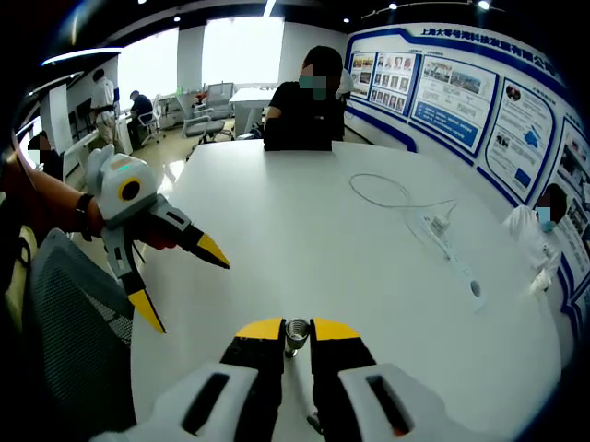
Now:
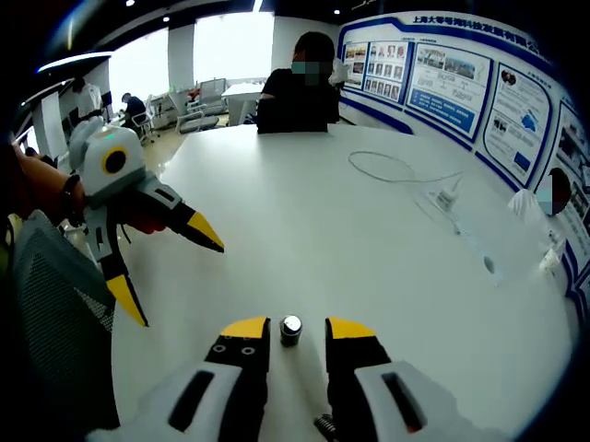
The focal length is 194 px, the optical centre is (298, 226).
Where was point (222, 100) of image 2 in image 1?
[229, 105]
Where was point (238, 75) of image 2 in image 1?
[246, 78]
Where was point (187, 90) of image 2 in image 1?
[195, 92]
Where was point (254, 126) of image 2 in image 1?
[261, 142]
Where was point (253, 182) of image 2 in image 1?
[259, 205]
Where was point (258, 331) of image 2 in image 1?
on the gripper
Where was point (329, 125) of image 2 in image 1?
[333, 143]
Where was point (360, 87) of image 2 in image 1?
[366, 98]
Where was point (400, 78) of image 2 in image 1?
[406, 90]
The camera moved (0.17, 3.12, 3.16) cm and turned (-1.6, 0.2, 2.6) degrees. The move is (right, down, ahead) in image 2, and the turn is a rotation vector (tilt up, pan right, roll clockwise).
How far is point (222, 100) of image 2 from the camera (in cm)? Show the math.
Match in image 1: (229, 105)
Lens distortion: too large to triangulate
Depth ≈ 234.4 cm
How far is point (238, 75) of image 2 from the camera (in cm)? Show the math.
Match in image 1: (246, 78)
Lens distortion: too large to triangulate
Depth ≈ 299.3 cm
